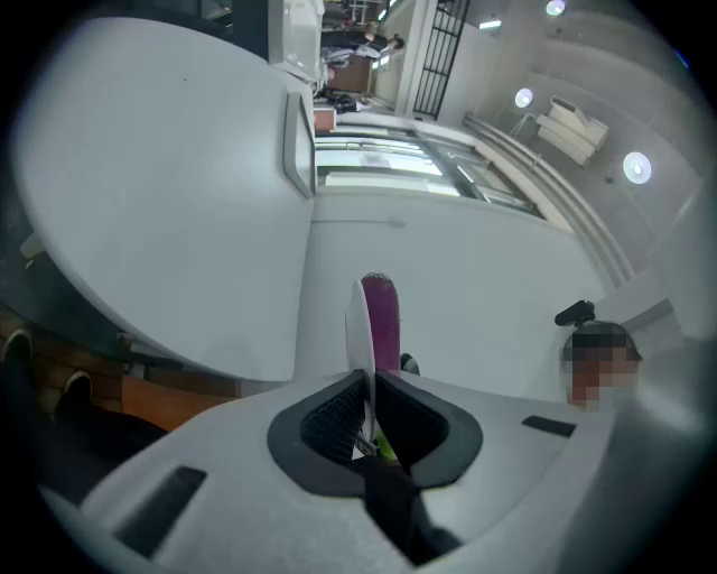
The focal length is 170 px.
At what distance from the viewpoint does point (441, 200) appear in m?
1.202

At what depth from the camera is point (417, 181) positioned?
74.81 inches

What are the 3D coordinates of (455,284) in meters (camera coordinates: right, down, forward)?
(0.543, -0.011, 0.902)

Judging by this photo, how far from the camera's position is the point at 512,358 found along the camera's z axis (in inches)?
29.84

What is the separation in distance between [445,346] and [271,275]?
2.637 feet

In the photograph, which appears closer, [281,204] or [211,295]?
[211,295]

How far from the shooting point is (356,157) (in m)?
2.072

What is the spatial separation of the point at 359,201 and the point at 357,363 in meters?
1.151

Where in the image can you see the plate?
(359, 331)

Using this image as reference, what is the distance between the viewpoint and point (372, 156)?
6.979 feet

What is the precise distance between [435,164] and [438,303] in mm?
2612

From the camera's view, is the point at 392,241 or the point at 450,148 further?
the point at 450,148

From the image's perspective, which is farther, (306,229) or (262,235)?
(306,229)

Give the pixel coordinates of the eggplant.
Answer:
[381, 320]

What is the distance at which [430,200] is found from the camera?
1.180m

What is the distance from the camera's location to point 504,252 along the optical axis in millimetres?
1072

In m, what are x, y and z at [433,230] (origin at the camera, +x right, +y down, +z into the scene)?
(0.476, -0.371, 1.043)

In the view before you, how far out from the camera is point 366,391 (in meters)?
0.100

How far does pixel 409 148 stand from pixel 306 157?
288.6 cm
